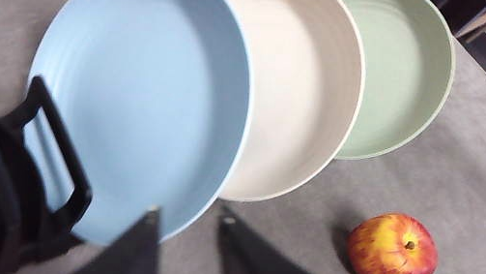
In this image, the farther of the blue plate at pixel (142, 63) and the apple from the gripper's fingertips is the apple.
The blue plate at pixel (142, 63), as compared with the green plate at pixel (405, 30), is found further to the left in the image.
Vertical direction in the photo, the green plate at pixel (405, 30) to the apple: down.
